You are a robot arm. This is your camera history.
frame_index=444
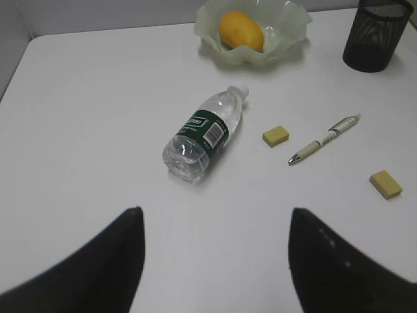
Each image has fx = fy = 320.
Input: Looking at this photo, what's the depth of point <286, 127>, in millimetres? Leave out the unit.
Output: 480
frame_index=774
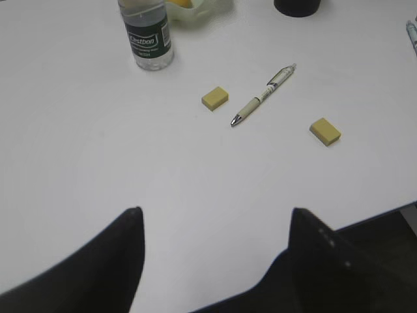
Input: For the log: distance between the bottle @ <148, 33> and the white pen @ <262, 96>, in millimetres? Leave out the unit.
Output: 174
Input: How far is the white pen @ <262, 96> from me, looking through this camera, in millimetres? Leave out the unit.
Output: 441
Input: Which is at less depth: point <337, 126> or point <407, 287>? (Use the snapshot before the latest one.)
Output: point <407, 287>
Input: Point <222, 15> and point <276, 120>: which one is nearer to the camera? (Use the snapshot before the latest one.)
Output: point <276, 120>
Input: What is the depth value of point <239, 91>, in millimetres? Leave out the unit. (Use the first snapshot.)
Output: 480
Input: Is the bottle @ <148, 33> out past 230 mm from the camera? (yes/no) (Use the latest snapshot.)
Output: yes
